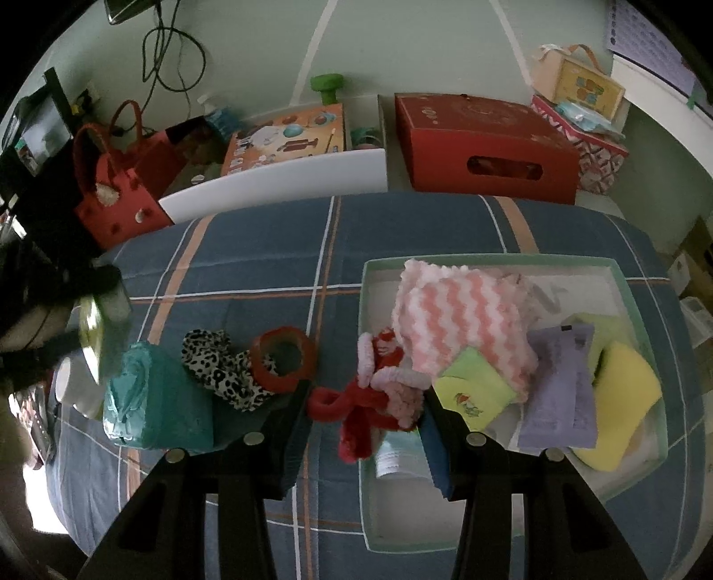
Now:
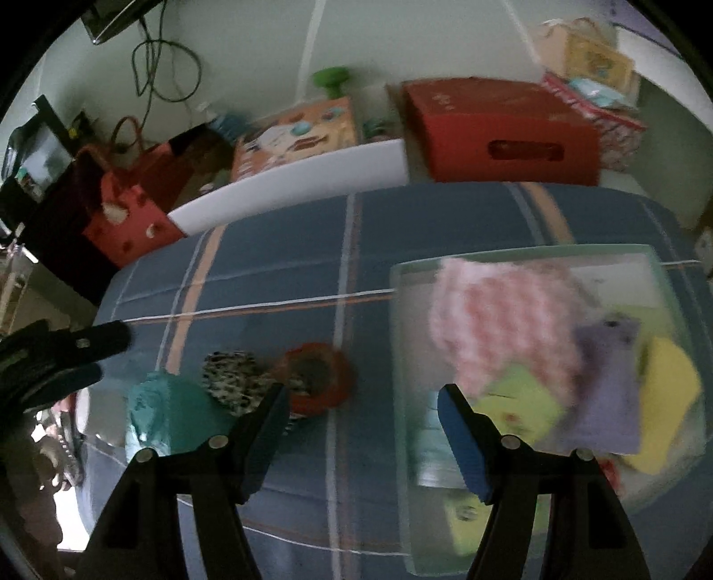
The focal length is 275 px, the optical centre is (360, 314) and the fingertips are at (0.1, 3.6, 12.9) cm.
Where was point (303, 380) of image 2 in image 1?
[274, 360]
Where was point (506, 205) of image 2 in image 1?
[477, 216]
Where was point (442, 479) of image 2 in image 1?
[399, 464]
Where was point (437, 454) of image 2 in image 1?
[397, 442]
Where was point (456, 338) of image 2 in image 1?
[412, 332]
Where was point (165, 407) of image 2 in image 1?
[145, 374]
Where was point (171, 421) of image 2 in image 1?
[149, 388]
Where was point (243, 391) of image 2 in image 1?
[218, 366]
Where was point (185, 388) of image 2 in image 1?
[165, 359]
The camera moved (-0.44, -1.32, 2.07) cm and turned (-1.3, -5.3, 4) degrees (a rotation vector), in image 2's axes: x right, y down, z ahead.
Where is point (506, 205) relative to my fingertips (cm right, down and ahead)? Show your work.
In image 1: (477, 216)
Lens distortion: too large to triangulate
Depth: about 26.2 cm
Right of the camera: about 16.5 cm
Down from the camera: about -12.4 cm
From the fingertips = (right, down, depth) - fingertips = (16.5, -12.4, 26.2) - (0.1, 3.6, 12.9) = (16.4, -16.0, 13.3) cm
Would the fingertips close on that exact spot? no
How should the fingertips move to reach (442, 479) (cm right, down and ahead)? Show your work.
In image 1: (399, 464)
Lens distortion: too large to triangulate
Depth: about 14.0 cm
Right of the camera: about 5.0 cm
Down from the camera: about 10.0 cm
From the fingertips = (right, down, depth) - fingertips = (5.0, 10.0, 14.0) - (0.1, 3.6, 12.9) = (4.9, 6.4, 1.1) cm
Would the fingertips close on that exact spot? no
